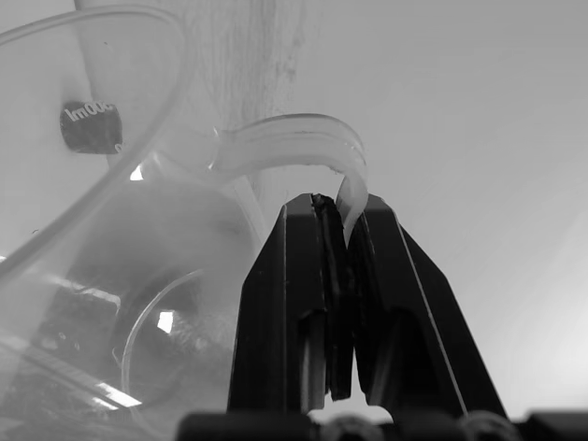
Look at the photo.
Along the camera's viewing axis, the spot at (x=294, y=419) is 5.2 cm out.
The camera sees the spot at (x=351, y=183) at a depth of 7.5 cm.
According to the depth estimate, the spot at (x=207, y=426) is 4.5 cm from the camera.
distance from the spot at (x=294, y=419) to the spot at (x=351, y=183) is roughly 4.5 cm
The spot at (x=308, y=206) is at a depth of 7.4 cm.
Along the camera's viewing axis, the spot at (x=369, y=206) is 7.5 cm out.
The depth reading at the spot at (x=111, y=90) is 18.3 cm.
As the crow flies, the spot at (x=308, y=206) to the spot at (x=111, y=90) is 15.8 cm.
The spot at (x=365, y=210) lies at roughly 7.3 cm from the camera.
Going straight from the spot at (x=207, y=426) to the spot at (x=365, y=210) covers 4.7 cm.
